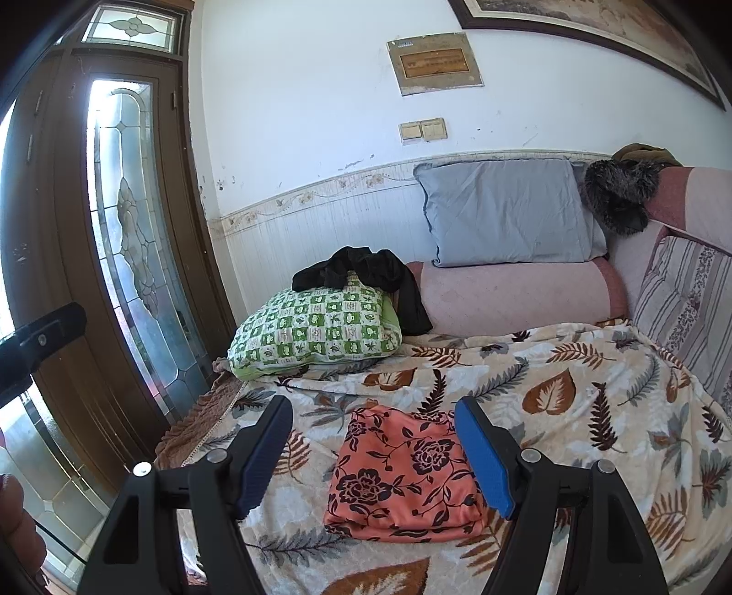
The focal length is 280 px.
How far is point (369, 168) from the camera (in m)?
0.974
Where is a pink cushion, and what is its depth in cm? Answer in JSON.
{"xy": [492, 300], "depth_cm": 77.8}
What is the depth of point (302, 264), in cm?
120.9
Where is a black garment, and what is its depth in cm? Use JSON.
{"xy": [379, 269], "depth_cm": 86.6}
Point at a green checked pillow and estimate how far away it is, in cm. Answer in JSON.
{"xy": [352, 323], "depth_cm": 75.0}
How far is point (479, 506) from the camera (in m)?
0.301
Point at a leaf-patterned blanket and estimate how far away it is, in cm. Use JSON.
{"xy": [580, 393], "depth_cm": 49.0}
